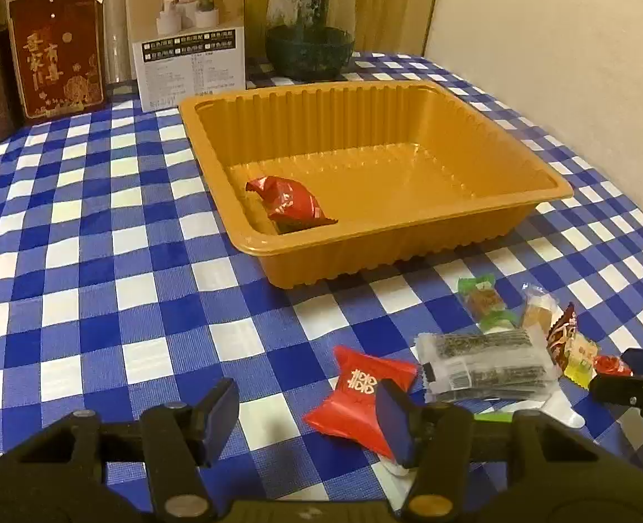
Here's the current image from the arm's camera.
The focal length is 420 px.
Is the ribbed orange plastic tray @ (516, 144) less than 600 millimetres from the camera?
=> Yes
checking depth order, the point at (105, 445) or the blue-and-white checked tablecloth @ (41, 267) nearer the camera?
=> The point at (105, 445)
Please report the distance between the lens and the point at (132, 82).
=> Approximately 518 millimetres
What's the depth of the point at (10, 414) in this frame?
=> Approximately 175 millimetres
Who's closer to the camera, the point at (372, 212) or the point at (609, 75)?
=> The point at (372, 212)
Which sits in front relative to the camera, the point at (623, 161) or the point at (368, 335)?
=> The point at (368, 335)
